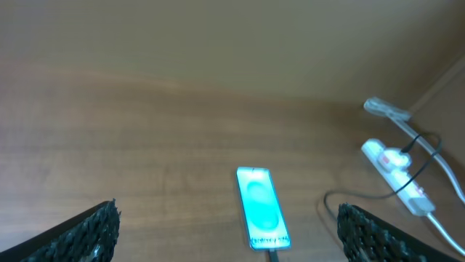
how far left or right do the fingers have to go to be in line with the phone Answer: The TCP must translate sideways to align with the phone, by 5.3 cm to the right.
In the camera's picture, would you move the gripper up or down to point at the phone? Answer: Going by the hand-eye camera, the hand must shift toward the phone down.
How far in the gripper's pointing direction does the phone lie beyond the fingertips? Answer: The fingertips would draw even with the phone after a forward move of 20.7 cm.
